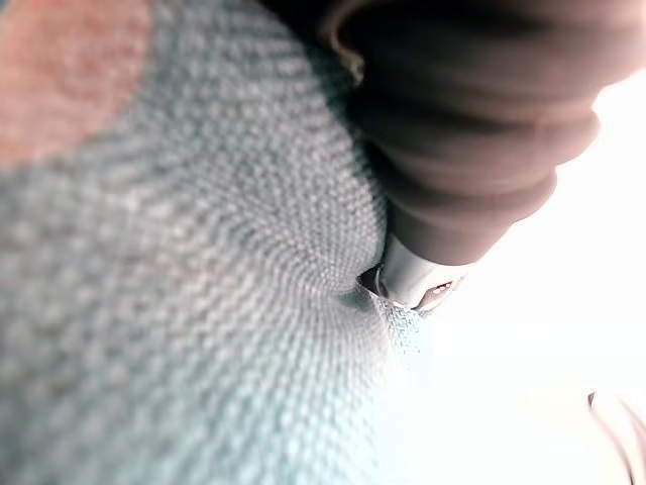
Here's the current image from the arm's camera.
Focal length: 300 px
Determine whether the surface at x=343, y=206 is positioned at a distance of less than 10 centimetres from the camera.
yes

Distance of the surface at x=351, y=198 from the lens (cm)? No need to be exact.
That's 7 centimetres.

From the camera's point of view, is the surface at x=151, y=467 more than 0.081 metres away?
no

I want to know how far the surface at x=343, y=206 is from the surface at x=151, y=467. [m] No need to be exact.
roughly 0.06 metres

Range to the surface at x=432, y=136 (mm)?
54 millimetres from the camera.

